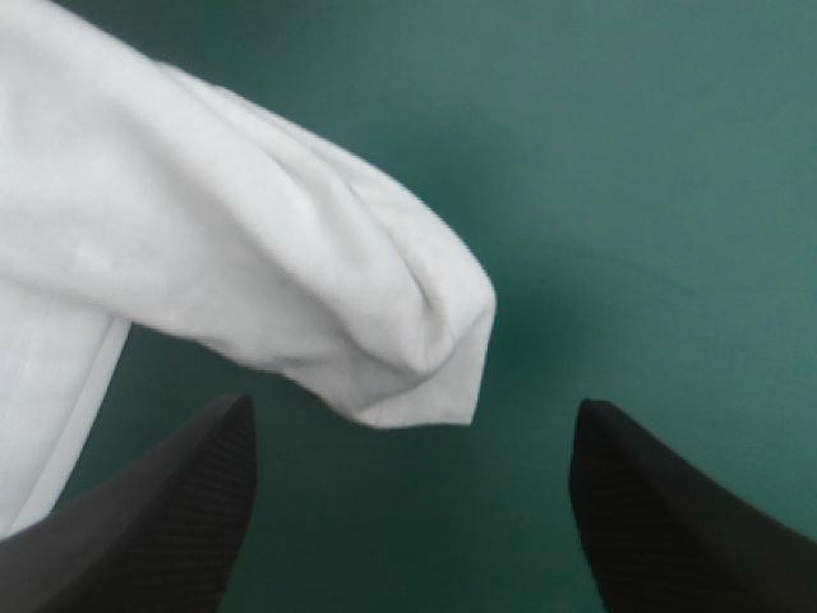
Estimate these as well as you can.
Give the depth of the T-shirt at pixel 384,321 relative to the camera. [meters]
0.141 m.
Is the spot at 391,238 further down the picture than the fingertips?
No.
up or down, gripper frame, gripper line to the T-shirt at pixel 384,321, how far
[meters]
Up: 0.014 m.
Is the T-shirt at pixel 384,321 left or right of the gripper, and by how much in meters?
Left: 0.006 m.
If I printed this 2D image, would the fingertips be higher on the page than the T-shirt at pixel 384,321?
No.
